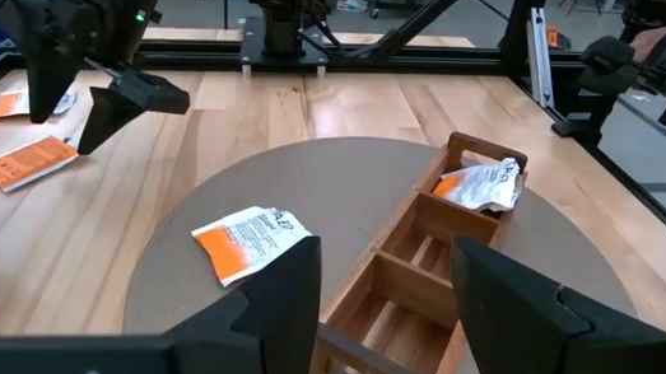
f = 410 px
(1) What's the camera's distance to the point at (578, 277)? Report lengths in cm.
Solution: 32 cm.
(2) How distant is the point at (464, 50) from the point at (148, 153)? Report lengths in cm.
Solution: 52 cm.
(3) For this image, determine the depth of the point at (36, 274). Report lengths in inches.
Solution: 12 in.
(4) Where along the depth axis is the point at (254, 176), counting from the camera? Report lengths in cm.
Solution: 41 cm.
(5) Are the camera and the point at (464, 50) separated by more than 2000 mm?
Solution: Nope.
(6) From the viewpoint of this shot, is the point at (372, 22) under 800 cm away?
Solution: Yep.
